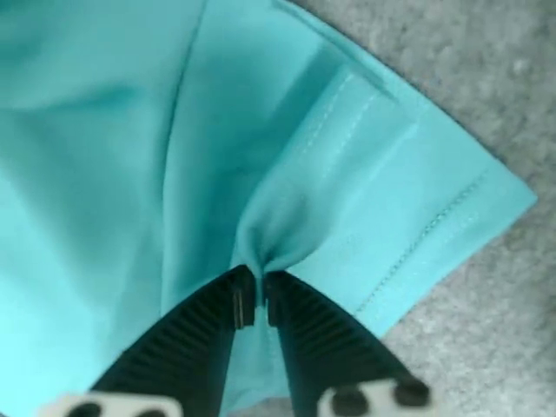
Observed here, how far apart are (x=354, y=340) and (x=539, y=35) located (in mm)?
76

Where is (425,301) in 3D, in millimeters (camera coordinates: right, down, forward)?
(52, 32, 133)

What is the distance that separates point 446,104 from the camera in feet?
0.294

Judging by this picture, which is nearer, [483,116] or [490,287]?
[483,116]

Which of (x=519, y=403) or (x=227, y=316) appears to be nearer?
(x=227, y=316)

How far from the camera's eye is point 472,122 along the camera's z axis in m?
0.093

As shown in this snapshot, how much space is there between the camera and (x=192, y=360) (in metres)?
0.090

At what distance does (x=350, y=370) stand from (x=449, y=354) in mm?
91

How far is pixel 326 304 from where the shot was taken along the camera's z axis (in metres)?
0.106

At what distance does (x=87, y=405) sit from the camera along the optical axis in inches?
2.77

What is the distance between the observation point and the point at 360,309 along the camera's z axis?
4.99 inches

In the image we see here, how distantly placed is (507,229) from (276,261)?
67 mm

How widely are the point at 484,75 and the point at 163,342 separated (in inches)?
3.69

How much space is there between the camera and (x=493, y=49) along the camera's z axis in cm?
8.2

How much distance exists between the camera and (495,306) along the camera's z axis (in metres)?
0.137

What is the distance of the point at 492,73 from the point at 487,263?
6.3 cm

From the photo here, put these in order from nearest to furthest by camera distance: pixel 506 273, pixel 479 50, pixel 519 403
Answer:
pixel 479 50 < pixel 506 273 < pixel 519 403

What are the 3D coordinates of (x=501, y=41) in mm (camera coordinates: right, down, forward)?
(47, -34, 81)

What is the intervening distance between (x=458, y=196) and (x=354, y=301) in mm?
45

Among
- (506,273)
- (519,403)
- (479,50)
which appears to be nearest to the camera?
(479,50)

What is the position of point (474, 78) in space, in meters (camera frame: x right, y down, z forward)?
(0.044, -0.027, 0.086)

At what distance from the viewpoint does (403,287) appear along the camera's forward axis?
0.402 ft

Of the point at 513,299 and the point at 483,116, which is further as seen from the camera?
the point at 513,299
